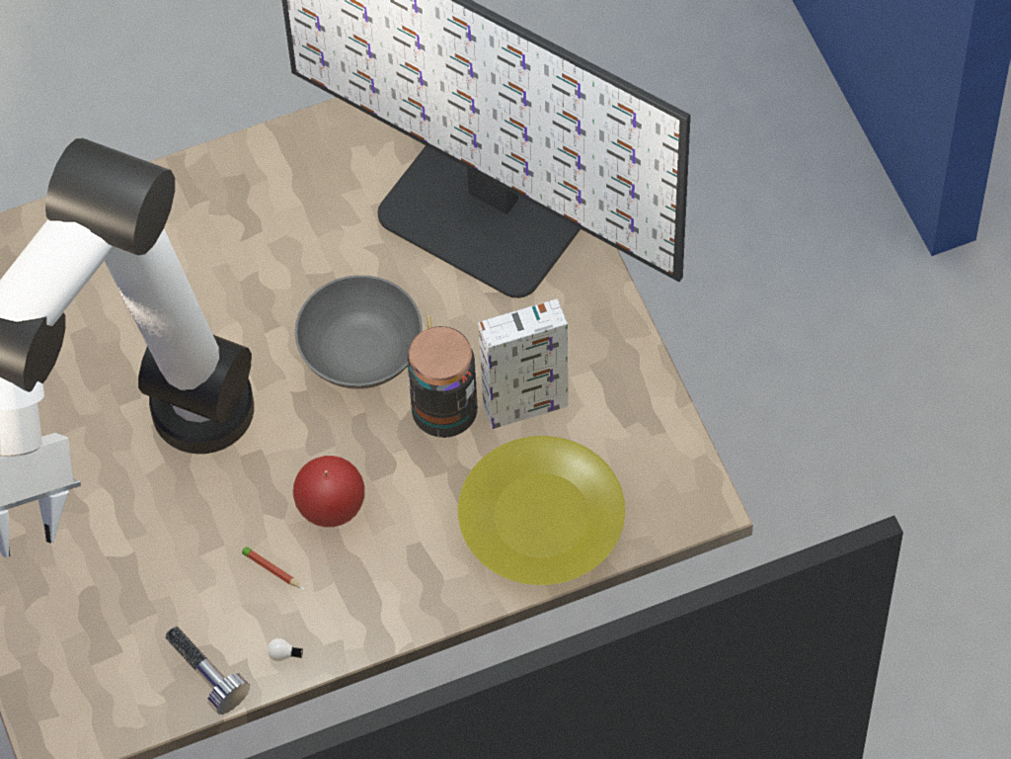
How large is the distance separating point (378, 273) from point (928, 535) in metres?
1.144

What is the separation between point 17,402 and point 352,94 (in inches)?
28.99

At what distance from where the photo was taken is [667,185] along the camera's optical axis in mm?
3711

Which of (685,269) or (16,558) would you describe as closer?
(16,558)

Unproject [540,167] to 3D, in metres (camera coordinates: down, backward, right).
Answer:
(-0.242, -3.849, 0.040)

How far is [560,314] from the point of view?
12.245 ft

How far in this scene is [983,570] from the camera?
474.9cm

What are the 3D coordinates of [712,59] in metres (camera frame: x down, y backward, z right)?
(-0.491, -5.185, 0.318)

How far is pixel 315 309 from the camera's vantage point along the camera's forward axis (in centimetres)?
392.7

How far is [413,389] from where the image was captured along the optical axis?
12.492ft

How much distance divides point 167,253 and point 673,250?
638 mm

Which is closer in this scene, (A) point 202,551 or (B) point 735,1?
(A) point 202,551

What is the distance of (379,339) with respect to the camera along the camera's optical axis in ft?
12.916

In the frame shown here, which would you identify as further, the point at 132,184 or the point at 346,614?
the point at 346,614

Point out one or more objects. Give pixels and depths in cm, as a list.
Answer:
- bulb (282, 650): 372.4 cm
- monitor (502, 136): 384.5 cm

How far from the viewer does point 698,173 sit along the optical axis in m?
5.084

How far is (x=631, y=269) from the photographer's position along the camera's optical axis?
500.4 centimetres

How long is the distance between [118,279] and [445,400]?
1.538 feet
